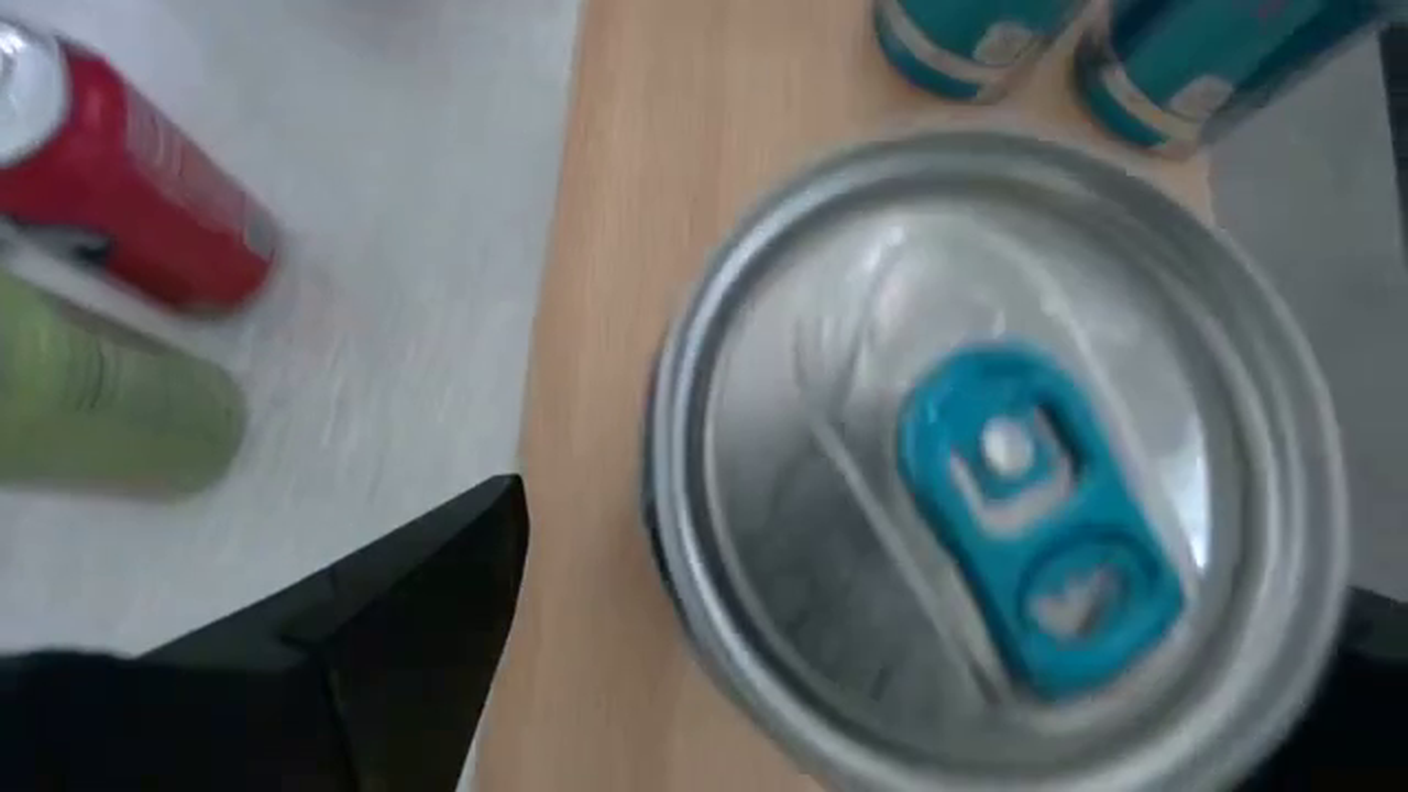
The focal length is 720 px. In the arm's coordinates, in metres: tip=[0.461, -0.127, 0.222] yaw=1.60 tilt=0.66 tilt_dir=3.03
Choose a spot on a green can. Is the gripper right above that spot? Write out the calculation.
Green can: at (119, 410)
Where the gripper would land: (672, 580)
Gap right in the picture ≈ -0.190 m
Gap up in the picture ≈ 0.050 m
Picture right, in the arm's axes = (cos(yaw), sin(yaw)) = (cos(1.60), sin(1.60)) = (-0.029, 1.000)
Picture up, in the arm's axes = (-sin(yaw), cos(yaw)) = (-1.000, -0.029)
Move = gap right · picture right + gap up · picture up = -0.190 · (-0.029, 1.000) + 0.050 · (-1.000, -0.029) = (-0.044, -0.191) m
Goal = tip + move = (0.461, -0.127) + (-0.044, -0.191) = (0.417, -0.318) m
Distance to move = √((-0.044)² + (-0.191)²) = 0.196 m
Lined up (within 0.02 m)? 0.196 ≥ 0.02, so no
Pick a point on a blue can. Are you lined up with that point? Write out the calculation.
Blue can: at (960, 45)
Where the gripper would land: (672, 580)
Gap right in the picture ≈ 0.063 m
Gap up in the picture ≈ 0.132 m
Picture right, in the arm's axes = (cos(yaw), sin(yaw)) = (cos(1.60), sin(1.60)) = (-0.029, 1.000)
Picture up, in the arm's axes = (-sin(yaw), cos(yaw)) = (-1.000, -0.029)
Move = gap right · picture right + gap up · picture up = 0.063 · (-0.029, 1.000) + 0.132 · (-1.000, -0.029) = (-0.134, 0.059) m
Goal = tip + move = (0.461, -0.127) + (-0.134, 0.059) = (0.327, -0.068) m
Distance to move = √((-0.134)² + 0.059²) = 0.146 m
Lined up (within 0.02 m)? 0.146 ≥ 0.02, so no
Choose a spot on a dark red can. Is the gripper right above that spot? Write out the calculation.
Dark red can: at (119, 196)
Where the gripper would land: (672, 580)
Gap right in the picture ≈ -0.190 m
Gap up in the picture ≈ 0.115 m
Picture right, in the arm's axes = (cos(yaw), sin(yaw)) = (cos(1.60), sin(1.60)) = (-0.029, 1.000)
Picture up, in the arm's axes = (-sin(yaw), cos(yaw)) = (-1.000, -0.029)
Move = gap right · picture right + gap up · picture up = -0.190 · (-0.029, 1.000) + 0.115 · (-1.000, -0.029) = (-0.109, -0.193) m
Goal = tip + move = (0.461, -0.127) + (-0.109, -0.193) = (0.352, -0.320) m
Distance to move = √((-0.109)² + (-0.193)²) = 0.222 m
Lined up (within 0.02 m)? 0.222 ≥ 0.02, so no
